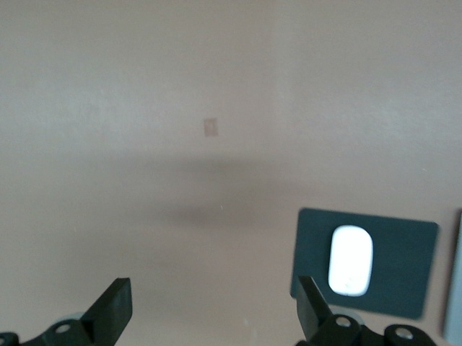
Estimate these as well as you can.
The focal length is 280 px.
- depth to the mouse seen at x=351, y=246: 17.1 inches
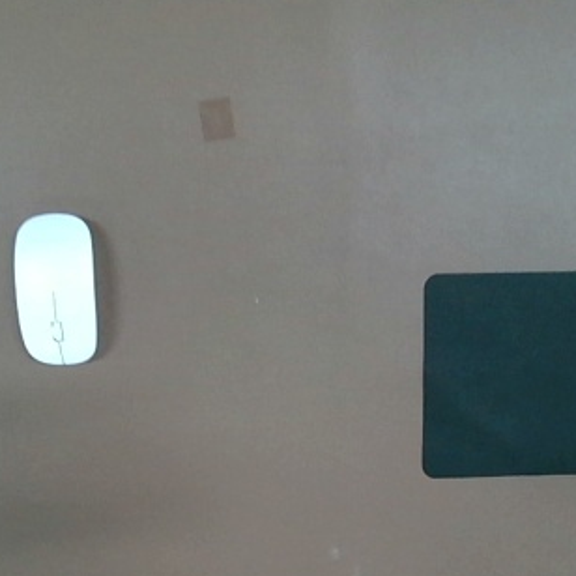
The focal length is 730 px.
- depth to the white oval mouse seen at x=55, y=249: 21.1 inches
